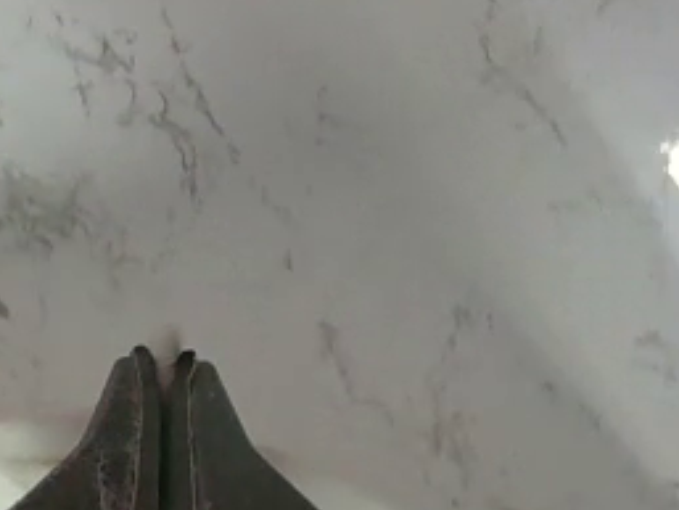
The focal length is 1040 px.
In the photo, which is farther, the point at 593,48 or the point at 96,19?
the point at 96,19

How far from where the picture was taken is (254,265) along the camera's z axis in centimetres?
24.8

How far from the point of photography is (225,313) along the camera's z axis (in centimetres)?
25.2

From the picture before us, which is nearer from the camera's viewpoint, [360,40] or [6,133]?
[360,40]

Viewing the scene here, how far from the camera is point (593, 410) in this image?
238mm

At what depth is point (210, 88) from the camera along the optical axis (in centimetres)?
24.1

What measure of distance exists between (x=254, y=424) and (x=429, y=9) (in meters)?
0.107

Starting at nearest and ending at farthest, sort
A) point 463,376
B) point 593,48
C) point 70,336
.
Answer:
point 593,48, point 463,376, point 70,336

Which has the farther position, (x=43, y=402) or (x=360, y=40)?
(x=43, y=402)

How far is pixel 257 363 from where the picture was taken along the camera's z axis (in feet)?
0.829

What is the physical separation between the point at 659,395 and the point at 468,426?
0.135ft

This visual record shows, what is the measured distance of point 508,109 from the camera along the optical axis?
22.8 cm

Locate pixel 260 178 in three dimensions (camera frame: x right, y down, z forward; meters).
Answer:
(-0.019, -0.018, 0.243)

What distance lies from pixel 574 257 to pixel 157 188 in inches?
3.83

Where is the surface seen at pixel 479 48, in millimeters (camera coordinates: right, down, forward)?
(29, -44, 227)

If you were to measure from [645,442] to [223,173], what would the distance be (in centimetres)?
11.1

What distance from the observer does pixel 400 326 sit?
0.798ft

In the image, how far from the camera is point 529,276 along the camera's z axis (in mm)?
234

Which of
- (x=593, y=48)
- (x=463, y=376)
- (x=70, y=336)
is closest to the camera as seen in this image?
(x=593, y=48)

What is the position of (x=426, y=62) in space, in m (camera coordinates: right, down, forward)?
(0.018, -0.042, 0.229)

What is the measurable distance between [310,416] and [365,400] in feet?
0.048

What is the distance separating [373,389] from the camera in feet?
0.813

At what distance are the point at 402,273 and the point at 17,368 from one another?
0.107 meters
